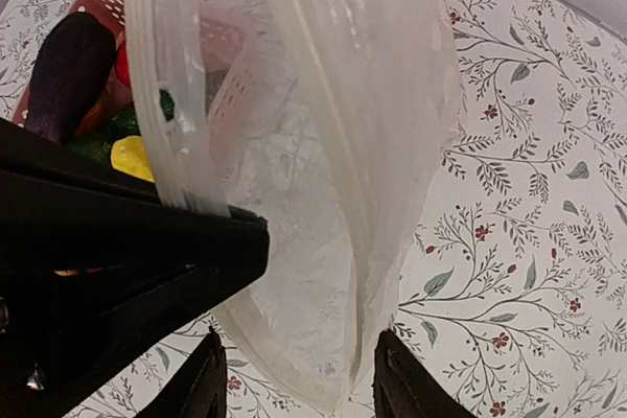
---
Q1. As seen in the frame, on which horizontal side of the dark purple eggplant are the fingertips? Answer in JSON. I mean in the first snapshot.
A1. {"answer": "right"}

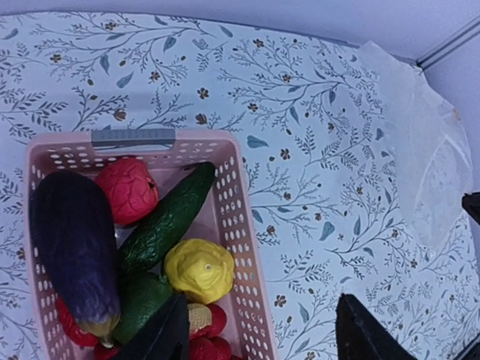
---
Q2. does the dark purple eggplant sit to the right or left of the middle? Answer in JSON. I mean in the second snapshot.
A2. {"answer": "left"}

